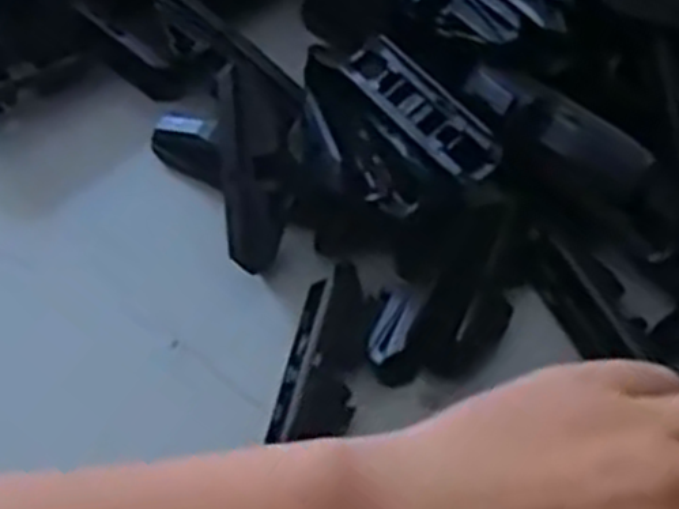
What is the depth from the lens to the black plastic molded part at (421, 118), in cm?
38.6
